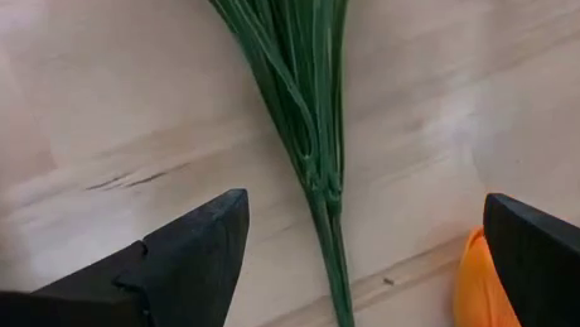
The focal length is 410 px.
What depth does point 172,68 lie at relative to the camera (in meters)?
0.140

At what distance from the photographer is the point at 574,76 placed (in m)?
0.143

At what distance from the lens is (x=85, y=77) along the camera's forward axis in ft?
0.457

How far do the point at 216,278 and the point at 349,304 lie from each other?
2.86 inches

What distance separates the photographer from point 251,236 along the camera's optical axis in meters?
0.146

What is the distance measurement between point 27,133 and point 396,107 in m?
0.123

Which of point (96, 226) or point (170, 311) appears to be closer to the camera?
point (170, 311)

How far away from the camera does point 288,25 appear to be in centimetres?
13.2

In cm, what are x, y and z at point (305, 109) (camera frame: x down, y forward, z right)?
(-1.8, 13.5, 0.5)

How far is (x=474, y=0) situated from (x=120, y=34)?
124 millimetres

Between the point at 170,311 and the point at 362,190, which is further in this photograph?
the point at 362,190

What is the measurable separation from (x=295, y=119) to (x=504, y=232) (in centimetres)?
7.3

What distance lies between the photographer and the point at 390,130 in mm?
144

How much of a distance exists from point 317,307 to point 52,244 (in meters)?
0.091

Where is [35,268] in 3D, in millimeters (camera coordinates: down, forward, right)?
(34, 145, -83)

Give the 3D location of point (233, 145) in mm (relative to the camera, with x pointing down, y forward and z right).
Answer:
(-6, 143, -19)

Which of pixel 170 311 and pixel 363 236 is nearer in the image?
pixel 170 311

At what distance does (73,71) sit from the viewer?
0.456 ft

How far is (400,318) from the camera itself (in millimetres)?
150

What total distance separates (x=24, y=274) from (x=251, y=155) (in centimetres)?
8.3

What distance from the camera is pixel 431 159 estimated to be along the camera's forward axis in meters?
0.145
